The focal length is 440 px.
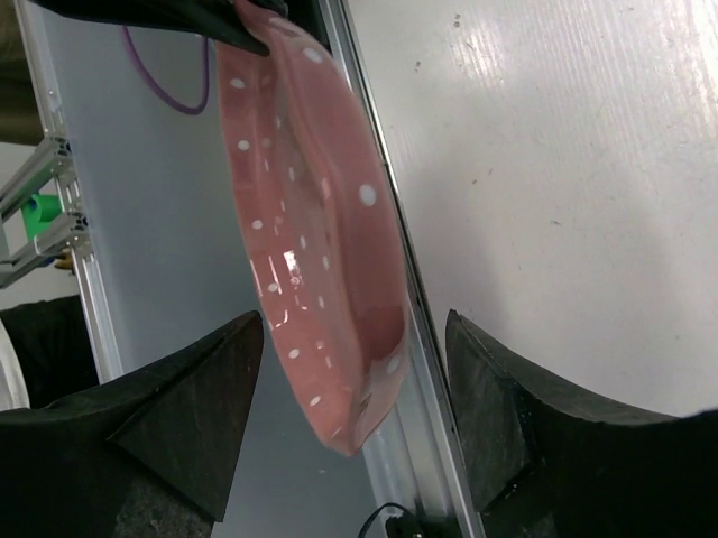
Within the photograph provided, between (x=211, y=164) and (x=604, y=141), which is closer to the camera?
(x=604, y=141)

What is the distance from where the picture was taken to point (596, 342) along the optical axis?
0.952 ft

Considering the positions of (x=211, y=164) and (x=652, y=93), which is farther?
(x=211, y=164)

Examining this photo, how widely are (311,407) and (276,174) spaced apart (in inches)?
4.93

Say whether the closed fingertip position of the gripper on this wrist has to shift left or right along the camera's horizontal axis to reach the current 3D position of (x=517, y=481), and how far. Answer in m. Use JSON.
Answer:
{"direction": "right", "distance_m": 0.031}

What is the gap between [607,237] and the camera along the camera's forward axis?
0.281m

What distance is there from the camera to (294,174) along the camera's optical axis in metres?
0.210

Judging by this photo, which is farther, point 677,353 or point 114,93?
point 114,93

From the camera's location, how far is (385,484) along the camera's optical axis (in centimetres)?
39.5

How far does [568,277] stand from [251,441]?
379 millimetres

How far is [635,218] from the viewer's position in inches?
10.67

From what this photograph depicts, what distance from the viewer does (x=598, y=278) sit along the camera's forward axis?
286mm

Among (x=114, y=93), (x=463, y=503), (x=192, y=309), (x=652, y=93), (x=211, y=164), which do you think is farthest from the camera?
(x=114, y=93)

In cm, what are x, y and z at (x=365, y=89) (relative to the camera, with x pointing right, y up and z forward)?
(-0.2, 15.0, 37.1)

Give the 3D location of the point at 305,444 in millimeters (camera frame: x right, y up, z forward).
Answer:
(-63, -180, 446)

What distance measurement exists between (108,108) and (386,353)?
2.107ft

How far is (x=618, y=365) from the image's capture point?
0.284m

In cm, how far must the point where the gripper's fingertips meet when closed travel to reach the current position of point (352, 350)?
2.3

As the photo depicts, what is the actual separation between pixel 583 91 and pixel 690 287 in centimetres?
13.7

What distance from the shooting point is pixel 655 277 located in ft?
0.880

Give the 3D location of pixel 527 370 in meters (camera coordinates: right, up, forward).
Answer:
(0.034, -0.022, 0.093)

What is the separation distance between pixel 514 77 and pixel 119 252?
0.565m

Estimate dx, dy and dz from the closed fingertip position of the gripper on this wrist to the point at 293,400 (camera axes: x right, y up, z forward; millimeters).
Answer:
(-71, -118, 300)

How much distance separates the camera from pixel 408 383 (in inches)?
14.68

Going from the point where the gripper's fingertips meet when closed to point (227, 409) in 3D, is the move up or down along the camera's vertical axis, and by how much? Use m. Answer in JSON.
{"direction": "down", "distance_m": 0.018}

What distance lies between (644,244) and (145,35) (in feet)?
1.920

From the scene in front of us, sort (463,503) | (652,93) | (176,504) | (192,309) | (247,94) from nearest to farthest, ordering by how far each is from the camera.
(176,504)
(247,94)
(652,93)
(463,503)
(192,309)
